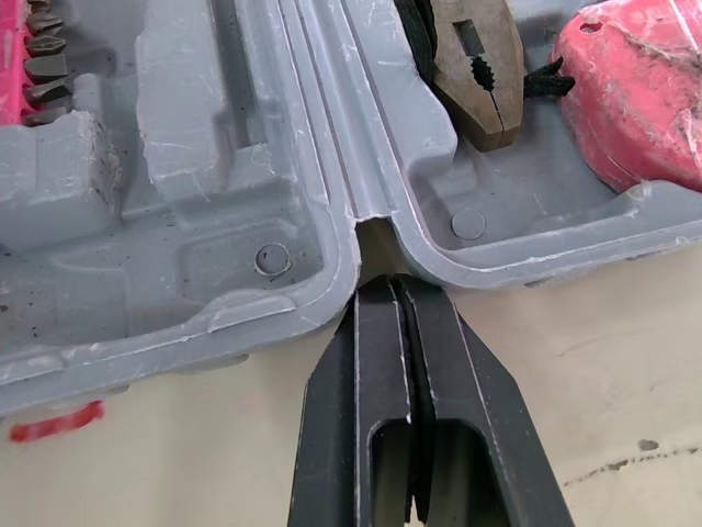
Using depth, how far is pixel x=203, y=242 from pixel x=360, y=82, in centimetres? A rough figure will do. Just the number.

5

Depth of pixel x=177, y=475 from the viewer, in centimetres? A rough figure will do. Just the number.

9

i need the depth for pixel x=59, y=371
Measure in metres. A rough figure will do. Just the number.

0.07

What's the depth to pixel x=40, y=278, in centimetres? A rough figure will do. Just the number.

10

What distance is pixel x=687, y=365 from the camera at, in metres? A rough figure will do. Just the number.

0.10

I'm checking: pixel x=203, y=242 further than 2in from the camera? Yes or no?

Yes

